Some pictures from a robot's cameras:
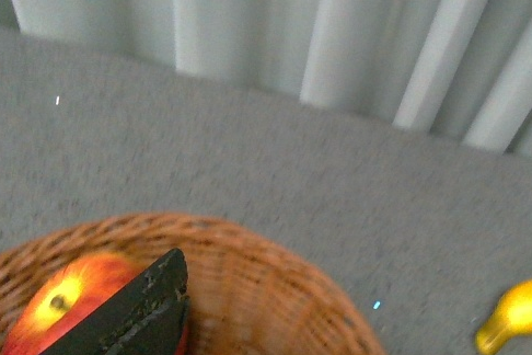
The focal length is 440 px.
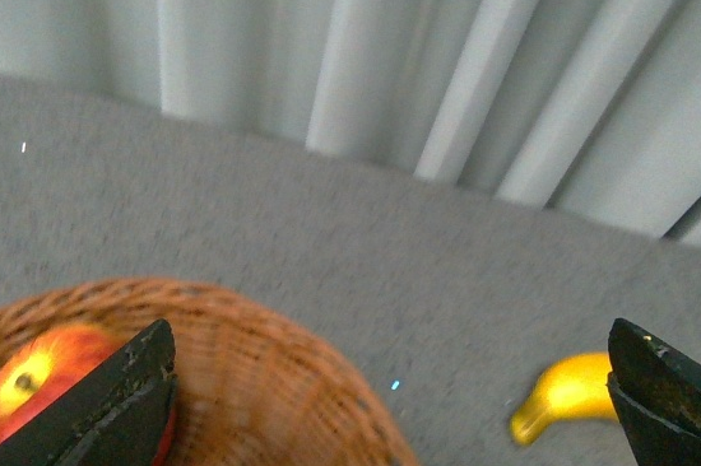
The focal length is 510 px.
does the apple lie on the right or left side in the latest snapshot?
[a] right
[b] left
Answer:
[b] left
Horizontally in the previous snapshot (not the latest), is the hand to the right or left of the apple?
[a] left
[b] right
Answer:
[b] right
